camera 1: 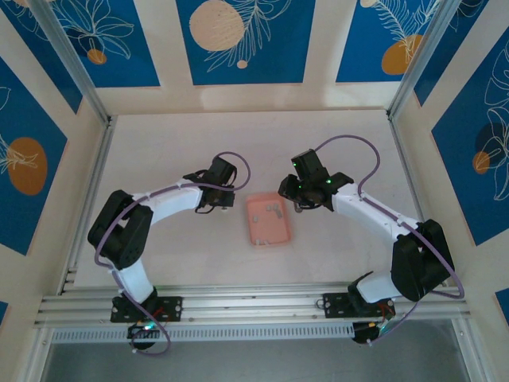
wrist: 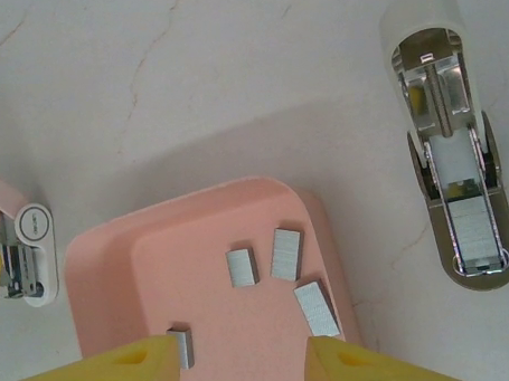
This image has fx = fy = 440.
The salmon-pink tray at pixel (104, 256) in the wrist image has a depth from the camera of 22.8 centimeters.
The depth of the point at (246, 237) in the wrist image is 21.4 centimeters.
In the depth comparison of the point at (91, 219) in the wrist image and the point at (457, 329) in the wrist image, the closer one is the point at (457, 329) in the wrist image.
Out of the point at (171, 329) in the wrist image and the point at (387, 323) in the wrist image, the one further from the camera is the point at (171, 329) in the wrist image.
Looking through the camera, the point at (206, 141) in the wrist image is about 22.5 centimeters away.
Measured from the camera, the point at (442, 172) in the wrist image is 16.2 centimeters away.
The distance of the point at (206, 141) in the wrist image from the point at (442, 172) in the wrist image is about 11.4 centimeters.
